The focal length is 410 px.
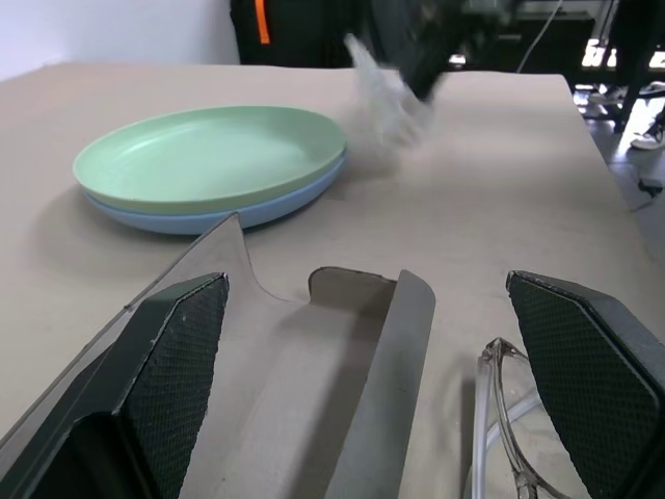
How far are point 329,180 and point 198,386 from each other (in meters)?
0.210

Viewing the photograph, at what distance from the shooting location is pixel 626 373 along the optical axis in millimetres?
61

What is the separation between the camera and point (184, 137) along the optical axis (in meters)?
0.389

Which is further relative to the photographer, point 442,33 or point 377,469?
point 442,33

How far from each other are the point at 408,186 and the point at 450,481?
0.704 ft

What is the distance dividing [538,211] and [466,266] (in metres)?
0.084

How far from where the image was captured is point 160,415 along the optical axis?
0.215 feet

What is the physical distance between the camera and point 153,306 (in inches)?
2.95

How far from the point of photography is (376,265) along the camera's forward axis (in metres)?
0.241

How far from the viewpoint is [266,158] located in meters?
0.348

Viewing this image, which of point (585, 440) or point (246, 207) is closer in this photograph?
point (585, 440)

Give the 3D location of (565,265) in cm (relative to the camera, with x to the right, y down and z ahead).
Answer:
(13.3, 0.8, 23.1)

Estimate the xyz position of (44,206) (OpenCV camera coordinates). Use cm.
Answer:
(-22.7, -3.6, 31.8)

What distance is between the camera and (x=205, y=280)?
94mm

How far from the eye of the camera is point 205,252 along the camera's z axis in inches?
6.62

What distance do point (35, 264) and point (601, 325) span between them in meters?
0.298

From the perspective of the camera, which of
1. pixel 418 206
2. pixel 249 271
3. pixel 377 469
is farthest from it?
pixel 418 206

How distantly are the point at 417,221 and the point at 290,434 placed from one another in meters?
0.165

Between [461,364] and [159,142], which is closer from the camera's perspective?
[461,364]

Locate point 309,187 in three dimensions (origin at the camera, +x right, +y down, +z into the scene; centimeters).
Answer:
(-1.5, -4.0, 25.9)

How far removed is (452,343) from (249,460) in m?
0.102

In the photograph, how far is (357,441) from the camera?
116 millimetres

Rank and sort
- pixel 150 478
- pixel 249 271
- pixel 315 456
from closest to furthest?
pixel 150 478 < pixel 315 456 < pixel 249 271
